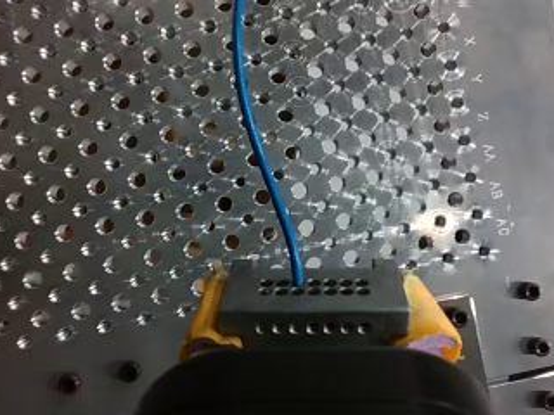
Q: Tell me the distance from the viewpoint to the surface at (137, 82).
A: 273 millimetres
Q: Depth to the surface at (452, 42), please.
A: 272 millimetres
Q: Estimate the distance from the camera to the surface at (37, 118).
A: 269 millimetres
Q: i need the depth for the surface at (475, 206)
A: 272 millimetres
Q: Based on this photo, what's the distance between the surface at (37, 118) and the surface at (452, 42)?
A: 215 millimetres
